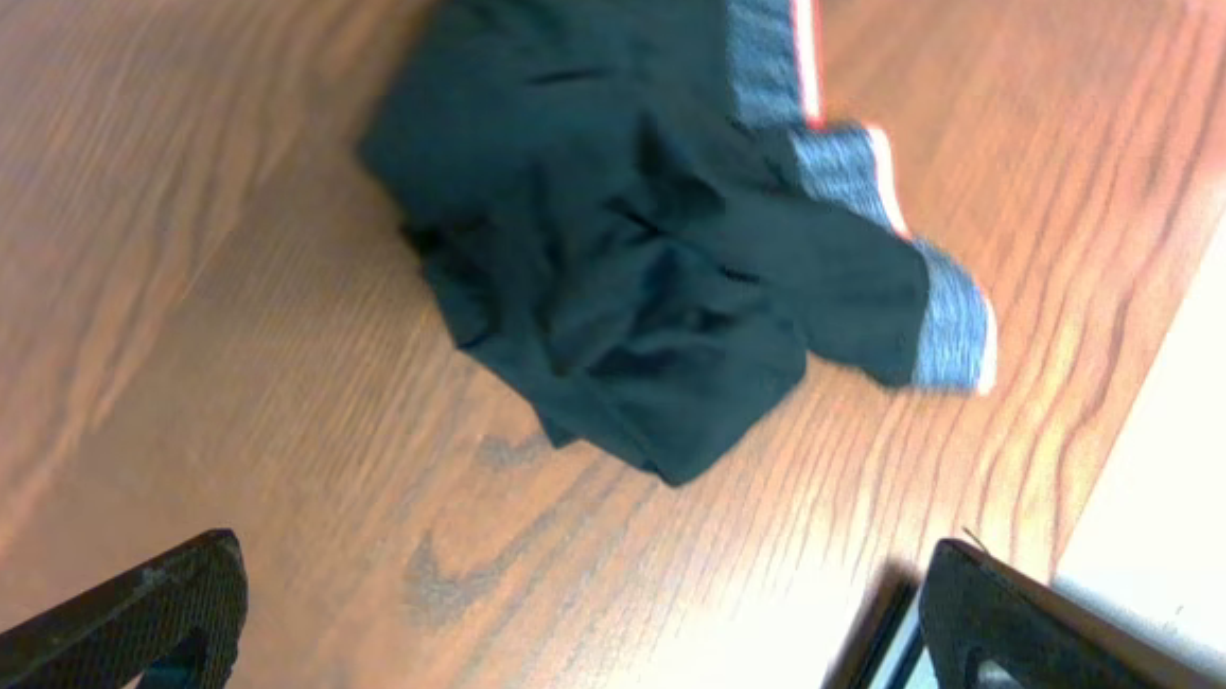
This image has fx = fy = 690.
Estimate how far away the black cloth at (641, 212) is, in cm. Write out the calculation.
Real size: about 17.4 cm
Endpoints: (455, 337), (763, 131)
Size in pixels = sqrt((763 - 455)^2 + (337 - 131)^2) = 371 px
Distance from the camera = focal length * real size / size in pixels = 690 * 17.4 / 371 = 32.4 cm
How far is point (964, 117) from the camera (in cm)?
36.2
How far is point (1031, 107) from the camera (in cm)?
36.1
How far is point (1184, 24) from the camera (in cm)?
36.3
